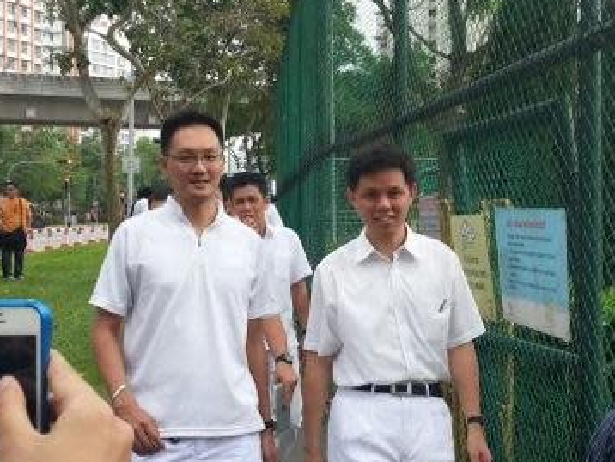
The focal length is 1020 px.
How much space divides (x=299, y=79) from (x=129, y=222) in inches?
282

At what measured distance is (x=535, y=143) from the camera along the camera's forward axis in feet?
14.6

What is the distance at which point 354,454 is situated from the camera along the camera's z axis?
3577 millimetres

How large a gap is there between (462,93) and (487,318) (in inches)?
44.5

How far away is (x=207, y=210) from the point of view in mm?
3945

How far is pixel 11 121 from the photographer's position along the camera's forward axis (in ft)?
151

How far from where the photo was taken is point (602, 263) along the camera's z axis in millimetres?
3671

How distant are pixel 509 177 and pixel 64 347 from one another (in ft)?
29.2

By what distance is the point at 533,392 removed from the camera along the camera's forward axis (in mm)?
4647

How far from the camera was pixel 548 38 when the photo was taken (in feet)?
14.0

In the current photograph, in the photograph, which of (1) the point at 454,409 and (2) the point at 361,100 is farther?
(2) the point at 361,100

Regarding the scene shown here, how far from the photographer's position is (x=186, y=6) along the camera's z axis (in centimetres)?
2040

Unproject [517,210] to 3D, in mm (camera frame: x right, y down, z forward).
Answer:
(919, -90, 4405)

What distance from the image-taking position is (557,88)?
4187 mm

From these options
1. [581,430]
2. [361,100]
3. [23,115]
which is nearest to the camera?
[581,430]

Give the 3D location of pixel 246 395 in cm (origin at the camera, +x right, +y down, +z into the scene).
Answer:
(-22, 60, 375)

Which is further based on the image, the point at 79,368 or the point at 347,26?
the point at 79,368

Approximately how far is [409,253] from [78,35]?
15488mm

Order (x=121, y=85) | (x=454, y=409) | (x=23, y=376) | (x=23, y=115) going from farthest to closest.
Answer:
(x=23, y=115)
(x=121, y=85)
(x=454, y=409)
(x=23, y=376)

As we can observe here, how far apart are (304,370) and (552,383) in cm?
113

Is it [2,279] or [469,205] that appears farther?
[2,279]

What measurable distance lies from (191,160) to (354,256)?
0.72 m

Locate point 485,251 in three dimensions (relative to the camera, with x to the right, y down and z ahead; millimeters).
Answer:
(865, 100, 4917)
